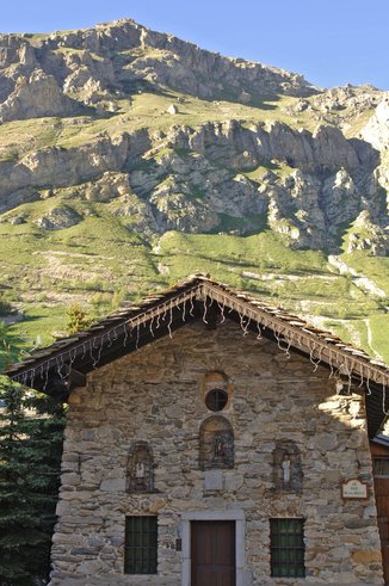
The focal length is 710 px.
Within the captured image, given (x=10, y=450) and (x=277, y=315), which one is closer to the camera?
(x=277, y=315)

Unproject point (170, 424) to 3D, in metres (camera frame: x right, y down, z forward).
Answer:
(-0.50, 2.68, 14.43)

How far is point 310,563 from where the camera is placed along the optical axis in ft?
43.3

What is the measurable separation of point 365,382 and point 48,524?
25.2ft

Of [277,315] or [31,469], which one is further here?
[31,469]

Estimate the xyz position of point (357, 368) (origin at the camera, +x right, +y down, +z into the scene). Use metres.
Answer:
(3.01, 1.39, 13.09)

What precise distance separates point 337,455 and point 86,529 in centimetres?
516

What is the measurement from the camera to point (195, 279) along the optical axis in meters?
14.1

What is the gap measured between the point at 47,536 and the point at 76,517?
6.19 feet

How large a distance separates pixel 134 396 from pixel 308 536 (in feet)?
14.5

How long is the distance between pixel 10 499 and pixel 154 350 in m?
4.60

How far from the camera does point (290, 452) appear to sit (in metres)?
13.9

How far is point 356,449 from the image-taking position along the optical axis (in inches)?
536

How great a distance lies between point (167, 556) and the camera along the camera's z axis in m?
13.7

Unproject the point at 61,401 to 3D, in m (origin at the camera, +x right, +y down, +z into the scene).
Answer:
(-3.18, 2.60, 16.91)

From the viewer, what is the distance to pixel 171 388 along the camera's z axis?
1464cm

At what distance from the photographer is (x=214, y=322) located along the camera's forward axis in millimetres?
14847

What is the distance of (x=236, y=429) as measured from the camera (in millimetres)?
14170

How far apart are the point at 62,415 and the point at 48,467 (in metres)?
1.93

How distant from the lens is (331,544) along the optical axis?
43.3 feet
